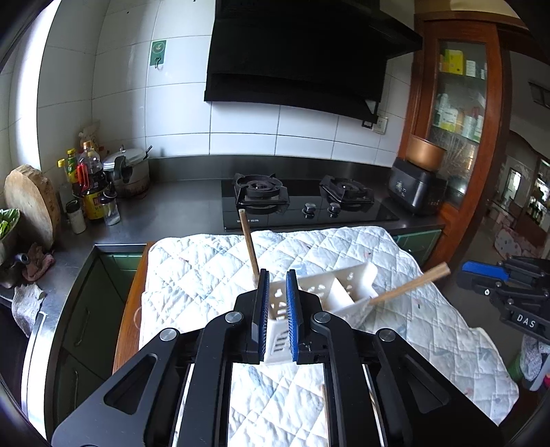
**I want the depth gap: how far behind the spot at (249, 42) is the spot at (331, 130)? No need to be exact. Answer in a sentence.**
The spot at (331, 130) is farther from the camera than the spot at (249, 42) by 40 cm.

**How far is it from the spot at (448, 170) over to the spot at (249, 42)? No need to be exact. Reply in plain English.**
Straight-line distance, the spot at (448, 170) to the spot at (249, 42): 124 cm.

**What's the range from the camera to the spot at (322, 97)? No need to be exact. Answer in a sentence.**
Seen from the camera, the spot at (322, 97) lies at a depth of 87 cm.

